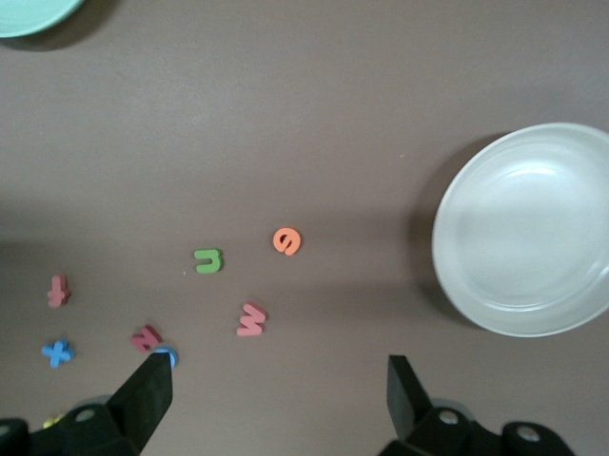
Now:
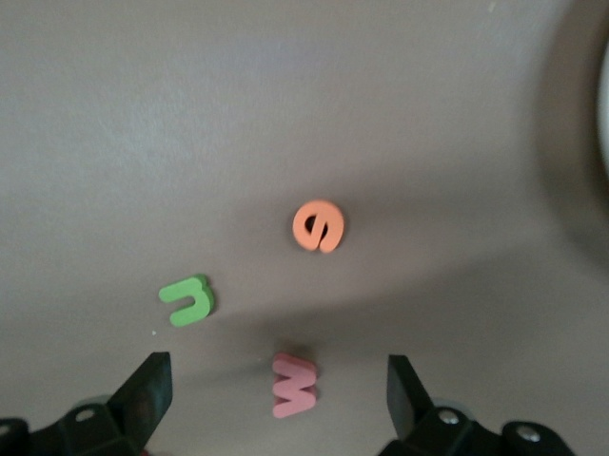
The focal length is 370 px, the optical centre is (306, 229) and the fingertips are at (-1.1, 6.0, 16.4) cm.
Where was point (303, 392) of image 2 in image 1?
[256, 325]
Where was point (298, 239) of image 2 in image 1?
[274, 245]
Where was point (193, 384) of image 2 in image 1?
[198, 306]
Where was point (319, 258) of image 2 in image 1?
[283, 257]
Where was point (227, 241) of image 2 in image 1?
[237, 235]
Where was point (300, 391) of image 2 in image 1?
[254, 324]
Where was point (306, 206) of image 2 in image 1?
[283, 229]
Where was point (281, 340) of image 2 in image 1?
[251, 294]
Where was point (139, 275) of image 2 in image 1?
[185, 240]
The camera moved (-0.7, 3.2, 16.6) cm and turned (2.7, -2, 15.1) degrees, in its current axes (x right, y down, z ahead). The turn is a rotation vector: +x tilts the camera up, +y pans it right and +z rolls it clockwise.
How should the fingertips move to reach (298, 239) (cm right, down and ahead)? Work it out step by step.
Same point in image 1: (274, 245)
Lens distortion: small
With the camera's turn undone = (274, 245) rotated by (-2.7, 2, -15.1) degrees = (294, 268)
Disparity in y = 268 - 239 = 29 px
Pixels from centre = 268 - 229 = 39 px
Depth = (focal length · move down - pixels from centre · move ahead) / disparity = (370 · 3.2 - 39 · 16.6) / 29 = (1184 - 647.4) / 29 = 536.6 / 29 = 18.5 cm
Right of the camera = (x - centre x) · depth / focal length = (298 - 306) · 18.5 / 370 = -0.4 cm
Down from the camera = (y - centre y) · depth / focal length = (239 - 229) · 18.5 / 370 = 0.5 cm
Offset = (right, down, depth) - fingertips = (-0.4, 0.5, 18.5) - (-1.1, 6.0, 16.4) = (0.7, -5.5, 2.1) cm
Would closing now pinch that exact spot? no
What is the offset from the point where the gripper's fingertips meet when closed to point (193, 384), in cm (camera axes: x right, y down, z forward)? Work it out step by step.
Same point in image 1: (198, 306)
Lens distortion: small
With the camera's turn undone = (198, 306) rotated by (-2.7, 2, -15.1) degrees = (237, 347)
Disparity in x = 237 - 193 = 44 px
Pixels from centre = 237 - 306 = -69 px
Depth = (focal length · move right - pixels from centre · move ahead) / disparity = (370 · (-0.7) - (-69) · 16.6) / 44 = (-259 - (-1145.4)) / 44 = 886.4 / 44 = 20.1 cm
Right of the camera ≈ -6.3 cm
Down from the camera ≈ 8.6 cm
Offset = (right, down, depth) - fingertips = (-6.3, 8.6, 20.1) - (-1.1, 6.0, 16.4) = (-5.2, 2.6, 3.7) cm
Would closing now pinch that exact spot? no
